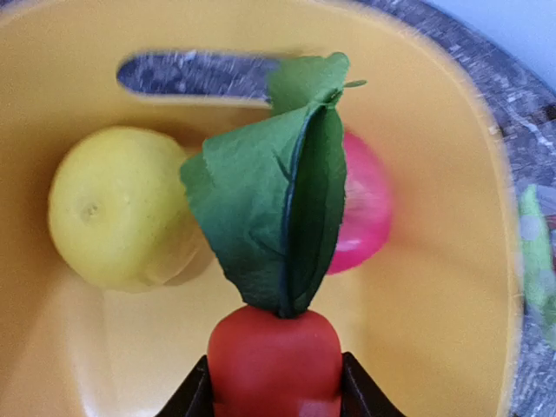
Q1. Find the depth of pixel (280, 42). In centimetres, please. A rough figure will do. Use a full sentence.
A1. The distance from the camera to pixel (280, 42) is 9 cm.

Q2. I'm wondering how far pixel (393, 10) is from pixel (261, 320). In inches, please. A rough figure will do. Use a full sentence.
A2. A straight line from pixel (261, 320) to pixel (393, 10) would be 13 in long.

